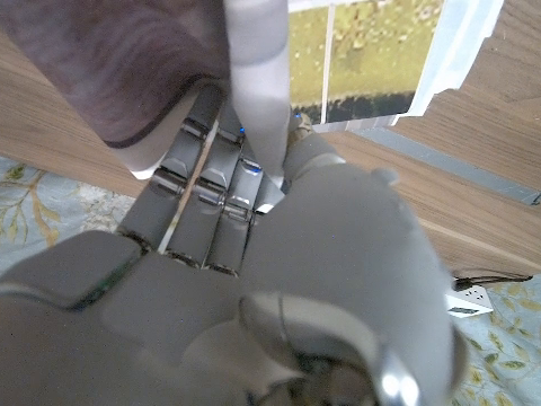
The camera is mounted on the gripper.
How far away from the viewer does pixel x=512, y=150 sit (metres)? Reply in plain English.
Pixel x=512, y=150 appears at a camera distance of 0.321 metres.
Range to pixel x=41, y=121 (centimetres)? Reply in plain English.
Pixel x=41, y=121 appears at a camera distance of 31.2 centimetres.
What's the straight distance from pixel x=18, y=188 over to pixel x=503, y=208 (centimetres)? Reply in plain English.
In the real scene, pixel x=18, y=188 and pixel x=503, y=208 are separated by 73.2 centimetres, point to point.
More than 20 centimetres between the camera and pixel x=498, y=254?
yes
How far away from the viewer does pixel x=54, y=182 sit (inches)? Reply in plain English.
The distance from the camera to pixel x=54, y=182 is 15.2 inches.
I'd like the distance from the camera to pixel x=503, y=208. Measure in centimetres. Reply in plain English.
Relative to the camera, pixel x=503, y=208 sits at a depth of 39.4 centimetres.
